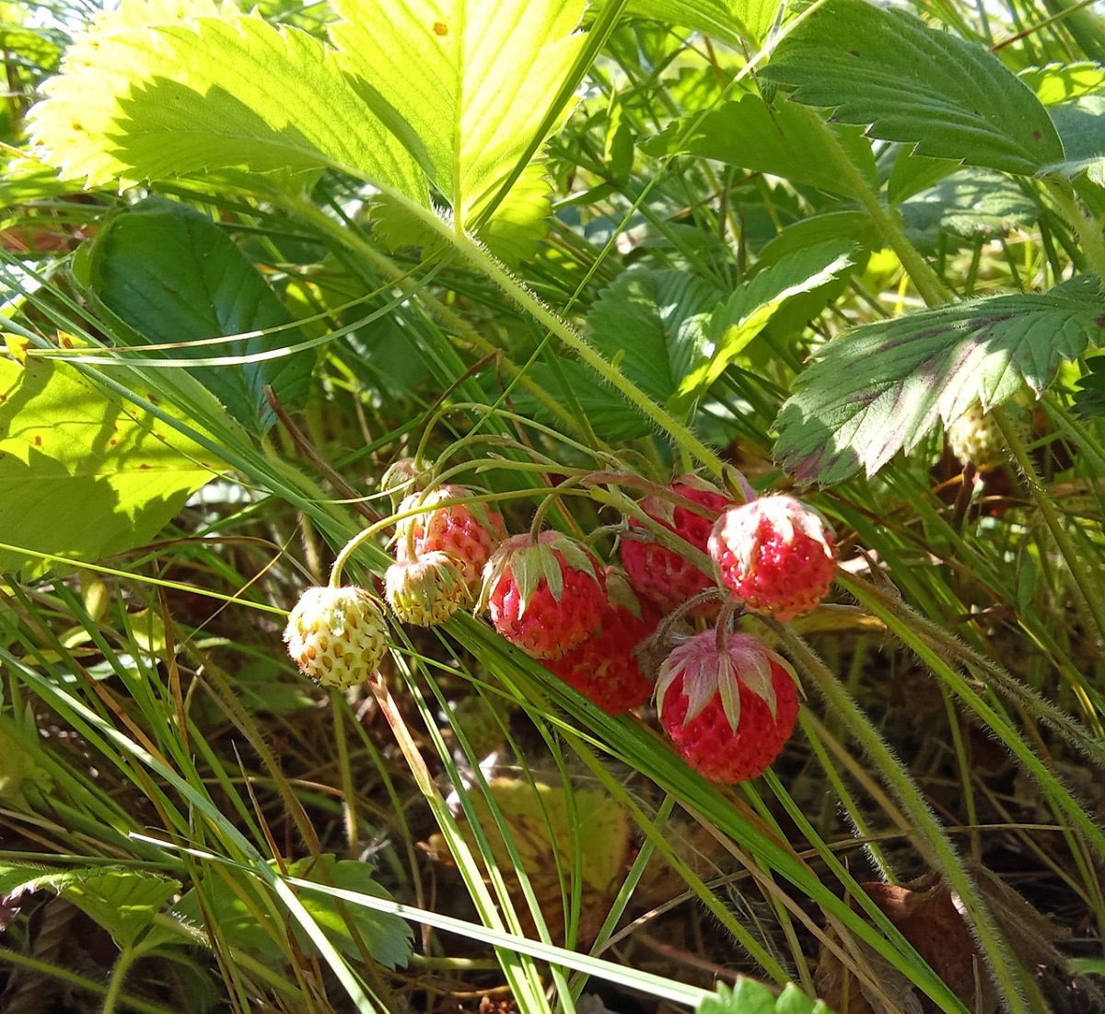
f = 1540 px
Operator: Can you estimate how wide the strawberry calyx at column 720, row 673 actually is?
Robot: About 1.4 centimeters.
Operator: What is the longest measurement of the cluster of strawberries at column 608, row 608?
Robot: About 5.2 centimeters.
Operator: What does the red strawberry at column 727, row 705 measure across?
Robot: About 1.5 centimeters.
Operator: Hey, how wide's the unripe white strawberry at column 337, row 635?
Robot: About 1.1 centimeters.
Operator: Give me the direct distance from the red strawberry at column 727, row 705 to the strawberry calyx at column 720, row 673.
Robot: About 0.4 centimeters.
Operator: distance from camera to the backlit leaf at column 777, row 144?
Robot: About 20.4 centimeters.
